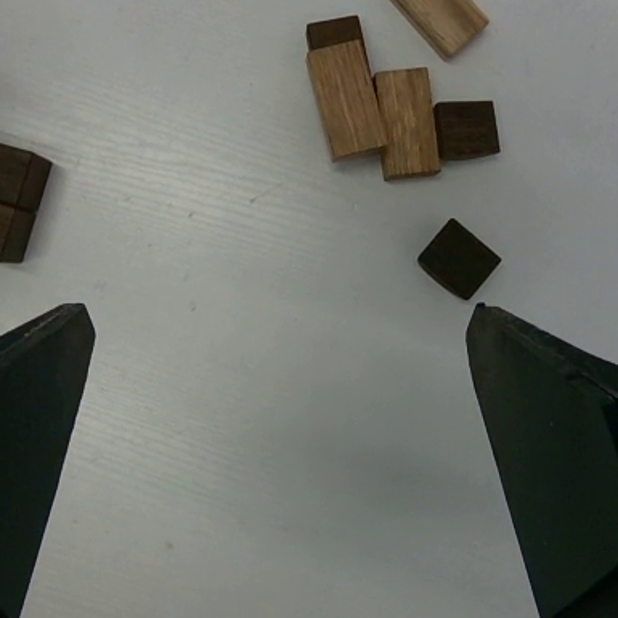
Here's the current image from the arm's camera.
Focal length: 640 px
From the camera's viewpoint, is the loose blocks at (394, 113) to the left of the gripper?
no

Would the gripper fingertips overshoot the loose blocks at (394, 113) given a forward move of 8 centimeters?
no

